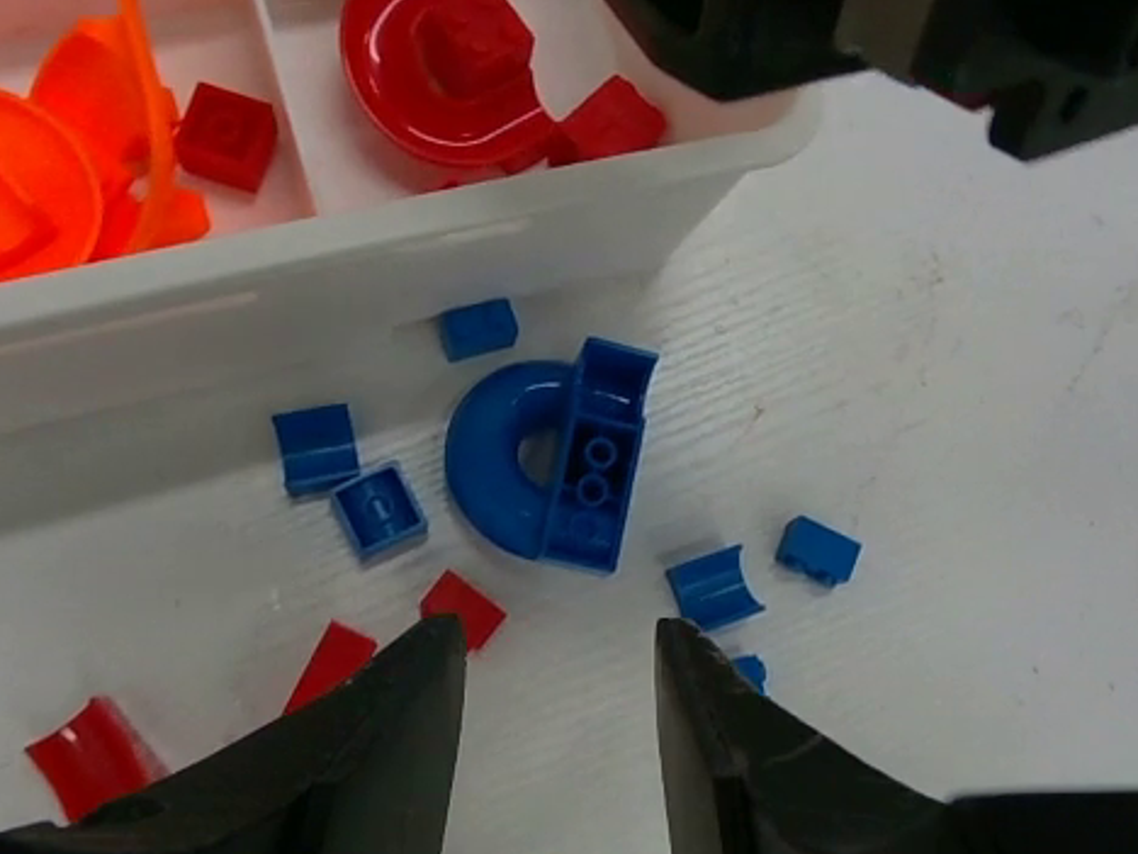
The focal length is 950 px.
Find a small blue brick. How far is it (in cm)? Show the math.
Location: (482, 327)
Edges: (440, 339), (516, 320)
Size in pixels = sqrt((516 - 440)**2 + (339 - 320)**2) = 78 px
Actual size ~ 1.7 cm
Distance = focal length * actual size / size in pixels = 950 * 1.7 / 78 = 20.7 cm
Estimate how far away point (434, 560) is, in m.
0.21
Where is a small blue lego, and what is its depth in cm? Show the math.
Location: (810, 551)
Edges: (784, 537), (852, 569)
Size in pixels = sqrt((852 - 784)**2 + (569 - 537)**2) = 75 px
Actual size ~ 1.7 cm
Distance = focal length * actual size / size in pixels = 950 * 1.7 / 75 = 21.5 cm
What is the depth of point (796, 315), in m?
0.23
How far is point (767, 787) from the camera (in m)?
0.08
